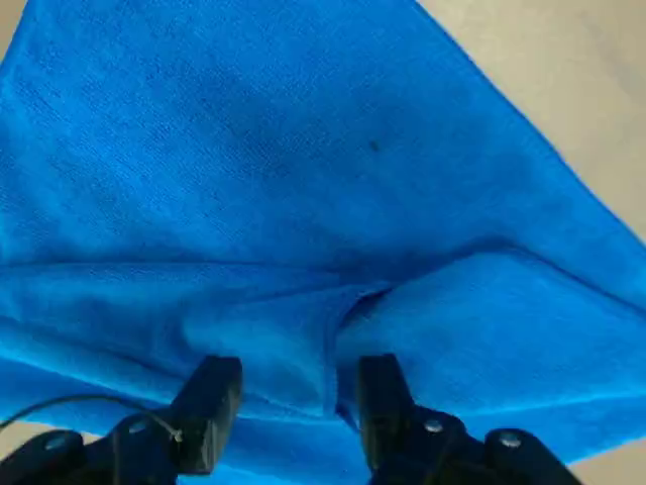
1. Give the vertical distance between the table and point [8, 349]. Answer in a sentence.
Relative to the table, the height of point [8, 349] is 30 millimetres.
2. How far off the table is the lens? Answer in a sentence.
The camera is 179 millimetres above the table.
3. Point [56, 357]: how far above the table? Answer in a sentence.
Point [56, 357] is 28 millimetres above the table.
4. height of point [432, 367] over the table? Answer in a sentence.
Measured up from the table, point [432, 367] is at 23 millimetres.
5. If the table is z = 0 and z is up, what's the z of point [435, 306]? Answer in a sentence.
Relative to the table, the height of point [435, 306] is 17 millimetres.
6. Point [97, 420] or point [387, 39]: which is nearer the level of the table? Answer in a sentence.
The one that's lower is point [387, 39].
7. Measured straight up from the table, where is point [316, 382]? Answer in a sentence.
Relative to the table, the height of point [316, 382] is 44 millimetres.
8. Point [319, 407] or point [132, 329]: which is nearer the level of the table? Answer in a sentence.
Of point [319, 407] and point [132, 329], point [132, 329] is lower.
